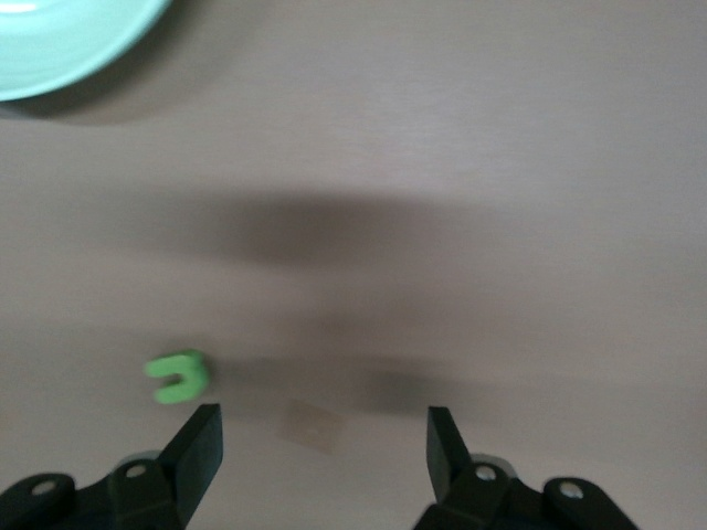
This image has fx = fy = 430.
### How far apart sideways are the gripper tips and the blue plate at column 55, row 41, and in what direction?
0.115 metres to the left.

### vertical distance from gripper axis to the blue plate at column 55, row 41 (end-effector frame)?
0.152 metres up.

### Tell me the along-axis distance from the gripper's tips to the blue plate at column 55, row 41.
0.034 metres.

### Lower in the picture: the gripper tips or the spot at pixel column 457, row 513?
The spot at pixel column 457, row 513.

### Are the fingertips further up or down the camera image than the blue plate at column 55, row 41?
Down.

